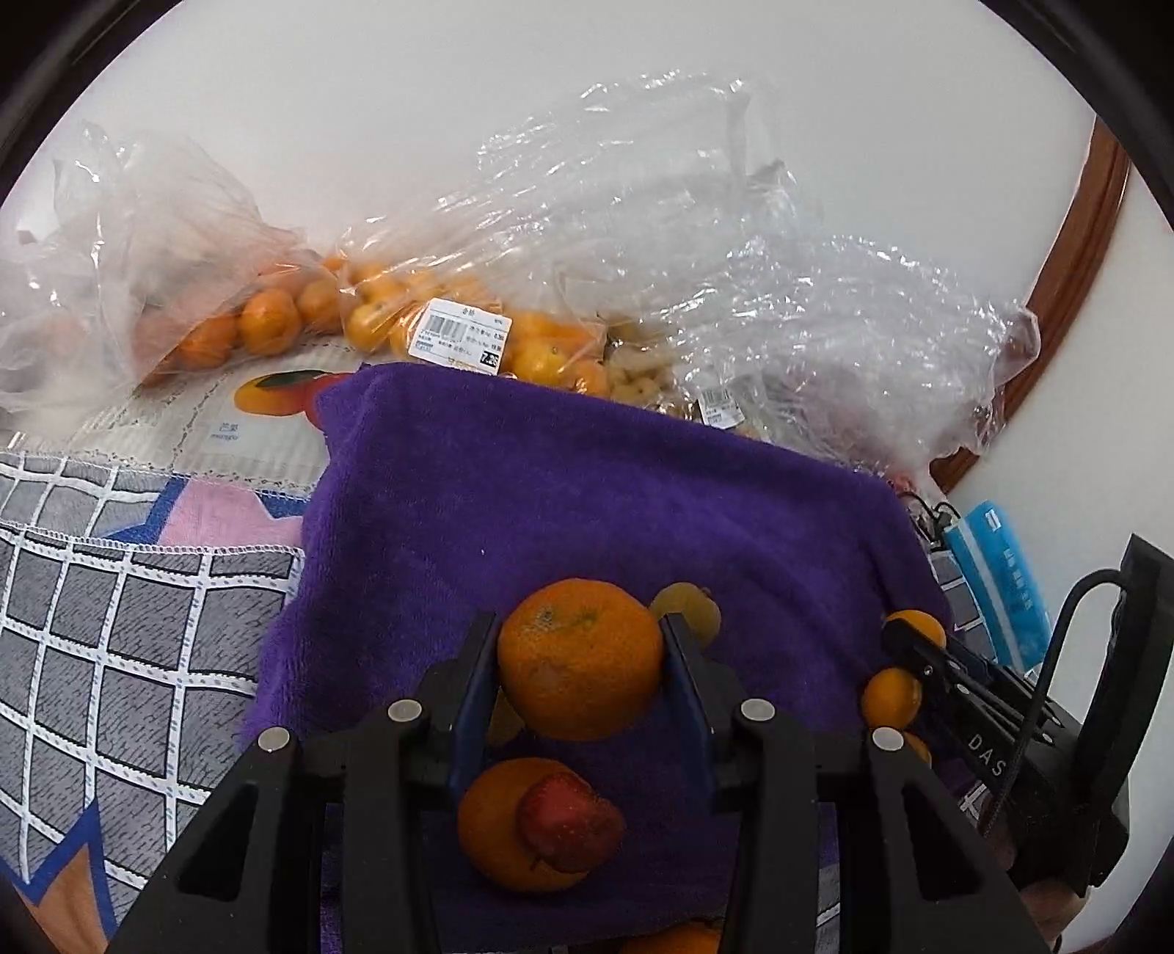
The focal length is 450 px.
**If you slide a card upward over the picture from the bottom, which of the orange fruit at x=490, y=828 or the mandarin at x=578, y=655 disappears later?**
the mandarin

**Treated as a south-up map, would the mandarin at x=578, y=655 lie to the north of the small red fruit at x=569, y=812?**
no

